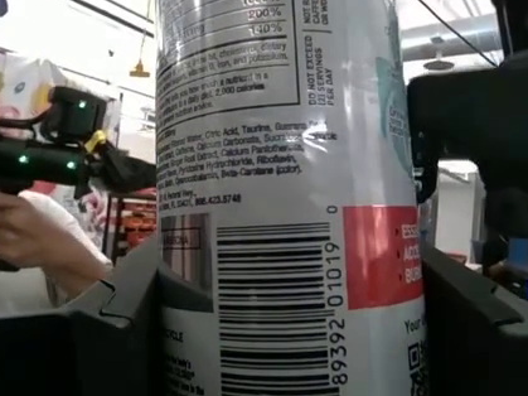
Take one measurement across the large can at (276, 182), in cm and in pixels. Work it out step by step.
True span ≈ 5.1 cm
Endpoints: (159, 186), (412, 178)
Span in the image = √((412 − 159)² + (186 − 178)²) = 253 px
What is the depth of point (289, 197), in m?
0.071
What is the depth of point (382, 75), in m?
0.079
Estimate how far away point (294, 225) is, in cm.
7.0
